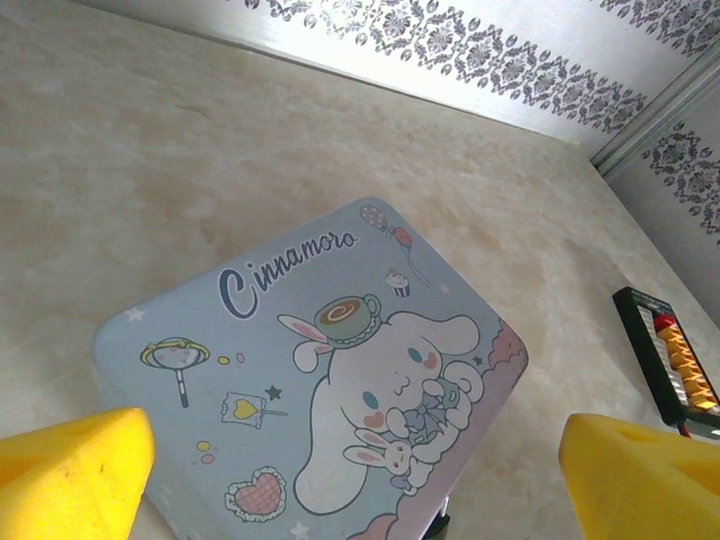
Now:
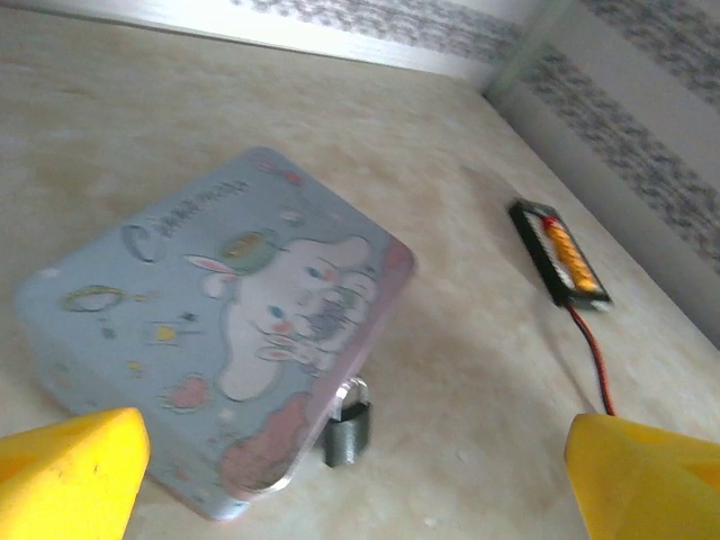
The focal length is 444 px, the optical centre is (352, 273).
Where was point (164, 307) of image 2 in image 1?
[248, 376]
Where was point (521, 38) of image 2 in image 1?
[646, 111]
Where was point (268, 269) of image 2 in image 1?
[366, 344]
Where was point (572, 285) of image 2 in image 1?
[688, 402]
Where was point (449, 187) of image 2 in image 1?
[552, 261]
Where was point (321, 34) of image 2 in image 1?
[436, 80]
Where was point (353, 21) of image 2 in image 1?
[475, 74]
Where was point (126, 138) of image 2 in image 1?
[231, 162]
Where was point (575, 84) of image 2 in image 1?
[704, 168]
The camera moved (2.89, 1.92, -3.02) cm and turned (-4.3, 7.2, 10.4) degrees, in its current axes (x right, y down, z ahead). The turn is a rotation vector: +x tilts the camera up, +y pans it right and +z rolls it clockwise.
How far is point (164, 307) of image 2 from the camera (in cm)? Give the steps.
Same point in image 1: (248, 376)
Lens distortion: small
Without the rotation = (248, 376) rotated by (4.3, -7.2, -10.4) degrees = (208, 367)
Disparity in y = 367 − 307 = 60 px
Pixels from centre = 367 − 273 = 94 px
Depth = (focal length × move down − pixels from centre × move ahead) / disparity = (444 × 1.92 − 94 × (-3.02)) / 60 = (852.48 − (-283.88)) / 60 = 1136.36 / 60 = 18.9 cm
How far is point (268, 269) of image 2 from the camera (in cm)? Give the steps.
Same point in image 1: (366, 344)
Lens distortion: small
Without the rotation = (366, 344) rotated by (4.3, -7.2, -10.4) degrees = (320, 312)
Disparity in x = 320 − 268 = 52 px
Pixels from centre = 320 − 352 = -32 px
Depth = (focal length × move right − pixels from centre × move ahead) / disparity = (444 × 2.89 − (-32) × (-3.02)) / 52 = (1283.16 − 96.64) / 52 = 1186.52 / 52 = 22.8 cm
